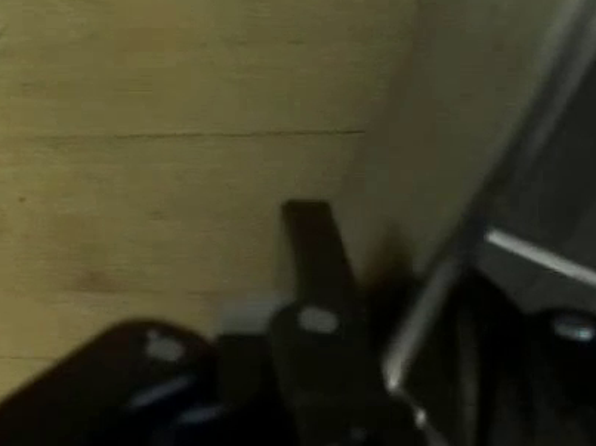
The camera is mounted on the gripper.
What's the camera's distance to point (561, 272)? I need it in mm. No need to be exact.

231 mm.

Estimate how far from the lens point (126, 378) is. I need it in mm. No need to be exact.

114 mm.

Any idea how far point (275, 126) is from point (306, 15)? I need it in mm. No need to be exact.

30 mm.

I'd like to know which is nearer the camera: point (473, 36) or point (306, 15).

Point (473, 36).

